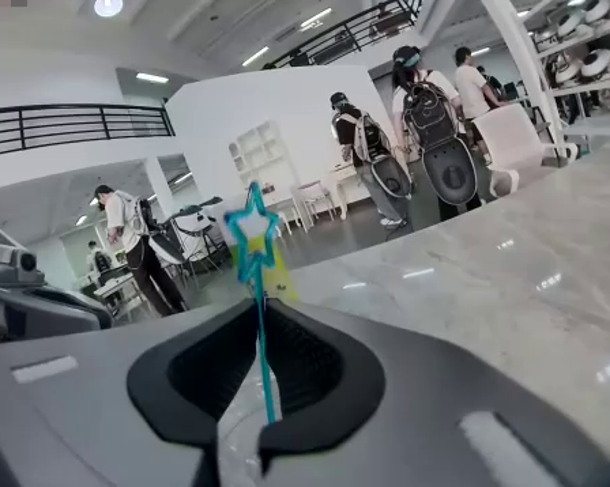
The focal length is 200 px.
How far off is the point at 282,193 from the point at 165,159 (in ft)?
9.142

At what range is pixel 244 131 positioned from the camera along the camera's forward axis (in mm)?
3124

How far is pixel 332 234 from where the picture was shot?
108.43 inches

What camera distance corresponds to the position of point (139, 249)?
1597 millimetres

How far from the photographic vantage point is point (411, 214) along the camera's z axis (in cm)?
239.4

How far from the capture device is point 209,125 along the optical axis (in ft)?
10.552

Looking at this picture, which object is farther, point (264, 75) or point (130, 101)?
point (130, 101)

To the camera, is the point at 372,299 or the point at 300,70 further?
the point at 300,70

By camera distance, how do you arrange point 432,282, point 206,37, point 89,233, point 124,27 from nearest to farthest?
point 432,282 → point 124,27 → point 206,37 → point 89,233

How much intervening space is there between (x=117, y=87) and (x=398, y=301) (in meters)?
5.548

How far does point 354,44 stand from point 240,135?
355.8 centimetres

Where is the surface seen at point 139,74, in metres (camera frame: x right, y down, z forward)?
(-4.392, -4.507, 3.180)

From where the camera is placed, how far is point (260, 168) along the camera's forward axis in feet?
10.973

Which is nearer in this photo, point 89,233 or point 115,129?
point 115,129

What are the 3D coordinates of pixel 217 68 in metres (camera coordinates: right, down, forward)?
(-2.939, -6.213, 5.176)

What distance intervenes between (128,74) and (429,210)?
7.131m

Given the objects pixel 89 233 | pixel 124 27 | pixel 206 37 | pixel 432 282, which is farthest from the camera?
pixel 89 233

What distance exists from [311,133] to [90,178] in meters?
4.458

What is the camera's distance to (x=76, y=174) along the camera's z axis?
1.926m

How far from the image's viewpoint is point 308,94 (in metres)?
2.677

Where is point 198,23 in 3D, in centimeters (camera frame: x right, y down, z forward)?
(-268.2, -598.1, 309.0)

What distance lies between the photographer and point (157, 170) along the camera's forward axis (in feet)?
10.272

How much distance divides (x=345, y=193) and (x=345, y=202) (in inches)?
5.30
